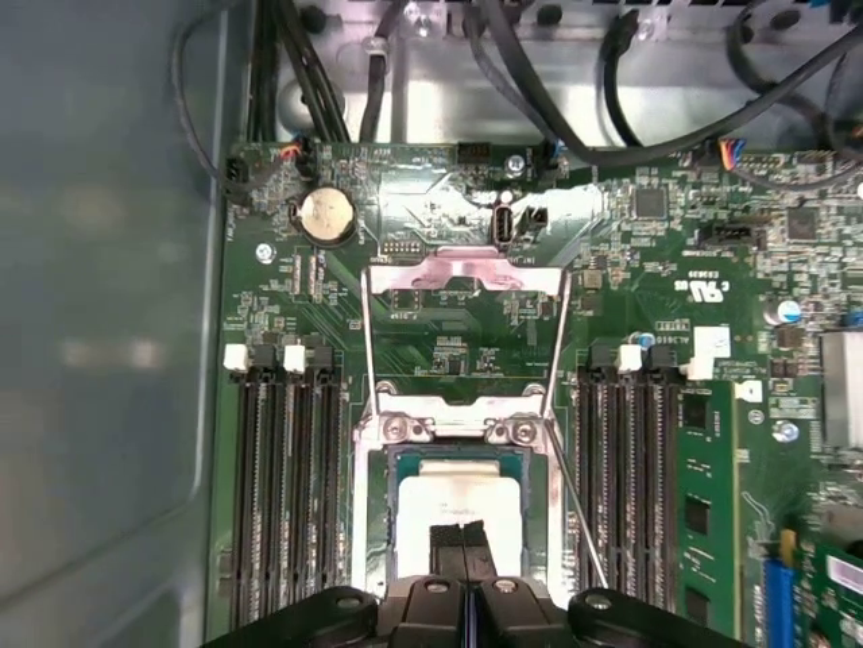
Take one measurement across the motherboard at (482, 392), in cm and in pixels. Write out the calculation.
Physical size ≈ 22.9 cm
Opposite edges: (218, 389), (853, 397)
Size in pixels = √((853 − 218)² + (397 − 389)²) = 635 px
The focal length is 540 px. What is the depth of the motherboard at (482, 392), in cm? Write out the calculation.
Depth = focal length × physical size / size in pixels = 540 × 22.9 / 635 = 19.5 cm
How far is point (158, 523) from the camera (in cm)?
16.4
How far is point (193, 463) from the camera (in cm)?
18.7
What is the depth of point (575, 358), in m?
0.199
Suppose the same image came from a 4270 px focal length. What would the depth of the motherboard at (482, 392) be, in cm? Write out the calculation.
Depth = focal length × physical size / size in pixels = 4270 × 22.9 / 635 = 154.0 cm
